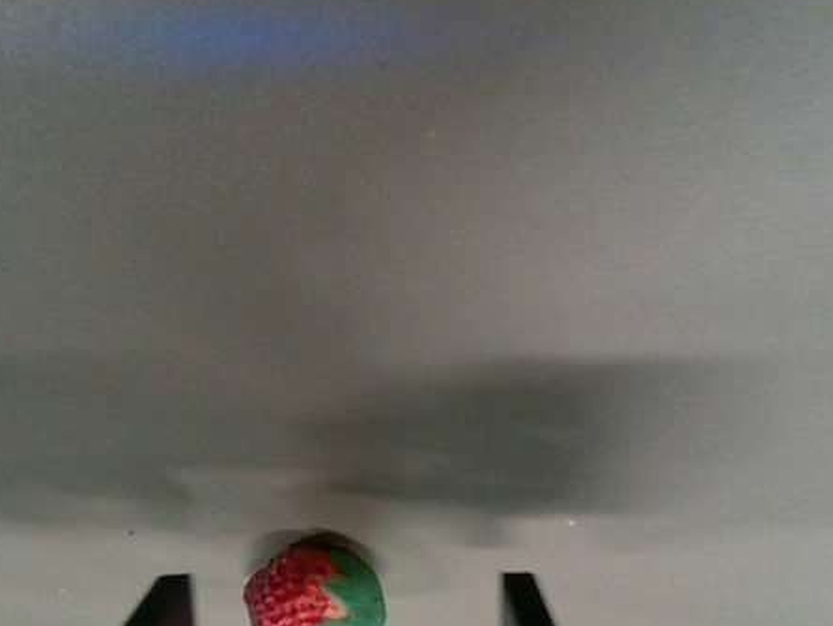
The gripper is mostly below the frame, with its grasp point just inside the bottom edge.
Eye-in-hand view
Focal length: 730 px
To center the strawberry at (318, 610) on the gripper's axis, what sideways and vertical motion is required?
0.3 inches to the left, then 0.2 inches down

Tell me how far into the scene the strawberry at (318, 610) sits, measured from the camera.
6.6 inches

